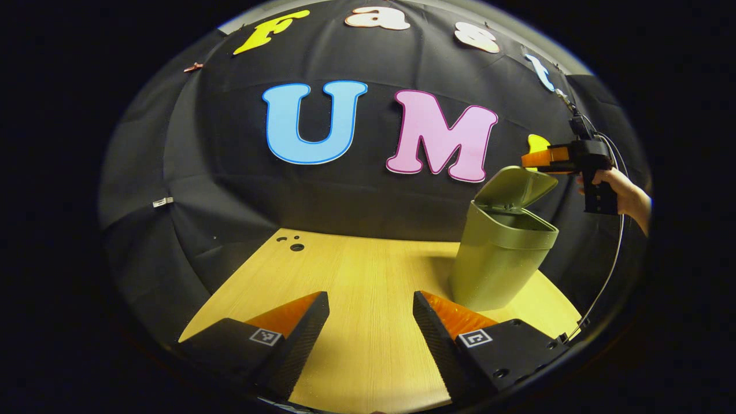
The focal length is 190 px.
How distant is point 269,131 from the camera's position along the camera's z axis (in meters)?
0.479

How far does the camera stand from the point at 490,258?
0.315m

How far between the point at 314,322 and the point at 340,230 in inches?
23.50

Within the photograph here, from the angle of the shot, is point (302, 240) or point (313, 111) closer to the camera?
point (313, 111)

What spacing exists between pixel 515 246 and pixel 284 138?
682mm

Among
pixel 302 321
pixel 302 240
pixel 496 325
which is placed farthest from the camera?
pixel 302 240

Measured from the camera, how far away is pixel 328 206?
637 millimetres

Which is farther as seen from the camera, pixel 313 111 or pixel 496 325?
pixel 313 111

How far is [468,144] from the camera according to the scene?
51.2cm

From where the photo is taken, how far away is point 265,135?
0.488 m

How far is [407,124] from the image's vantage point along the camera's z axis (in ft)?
1.615

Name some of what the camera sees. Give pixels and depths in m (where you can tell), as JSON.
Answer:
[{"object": "olive-green garbage bin", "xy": [496, 262], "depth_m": 0.305}, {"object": "cable", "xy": [611, 270]}, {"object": "wooden desktop", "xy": [356, 299], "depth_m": 0.418}]

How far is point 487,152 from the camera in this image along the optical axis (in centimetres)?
51.5

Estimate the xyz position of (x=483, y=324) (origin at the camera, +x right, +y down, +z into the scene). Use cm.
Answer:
(7.0, 8.0, 7.4)

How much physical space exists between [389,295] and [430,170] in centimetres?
44.5

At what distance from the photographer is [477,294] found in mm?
343

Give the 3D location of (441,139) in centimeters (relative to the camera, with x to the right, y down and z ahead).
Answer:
(22.7, -24.0, 51.1)

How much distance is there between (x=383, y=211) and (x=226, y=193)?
618 mm
